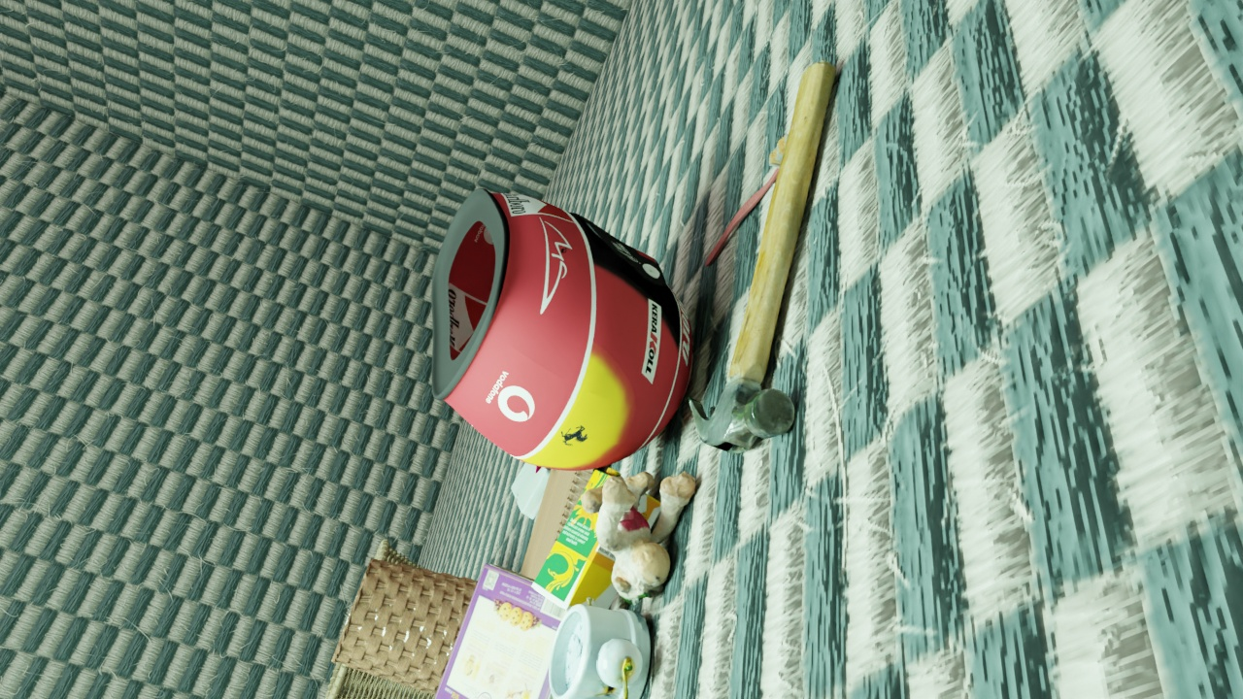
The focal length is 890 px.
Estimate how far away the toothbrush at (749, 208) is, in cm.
81.7
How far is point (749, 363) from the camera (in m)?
0.664
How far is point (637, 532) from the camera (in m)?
0.658
